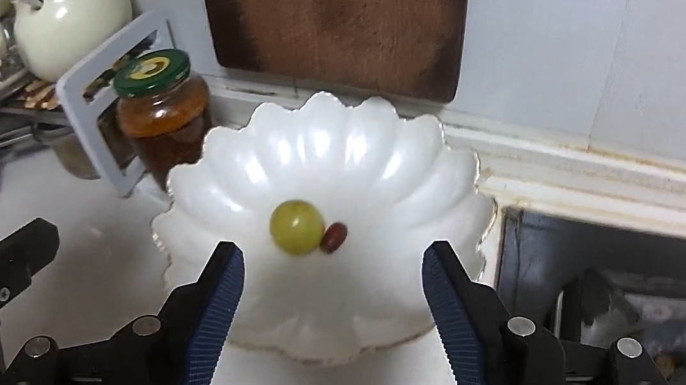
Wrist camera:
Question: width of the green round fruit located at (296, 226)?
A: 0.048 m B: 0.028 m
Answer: A

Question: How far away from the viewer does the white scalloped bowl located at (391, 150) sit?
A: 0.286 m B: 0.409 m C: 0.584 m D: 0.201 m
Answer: B

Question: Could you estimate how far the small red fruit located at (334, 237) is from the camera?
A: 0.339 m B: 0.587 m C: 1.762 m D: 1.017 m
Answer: A

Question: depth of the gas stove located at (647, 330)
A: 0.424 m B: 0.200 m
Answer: B

